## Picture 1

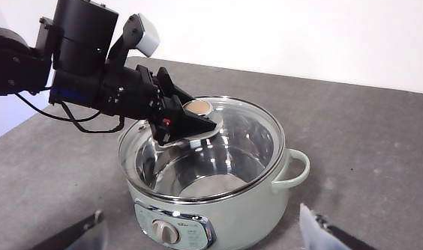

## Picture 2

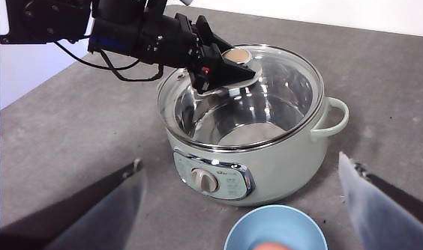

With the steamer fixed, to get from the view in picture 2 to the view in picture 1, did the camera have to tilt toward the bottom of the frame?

no

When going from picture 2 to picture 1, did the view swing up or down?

up

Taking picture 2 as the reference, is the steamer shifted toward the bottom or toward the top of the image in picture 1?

toward the bottom

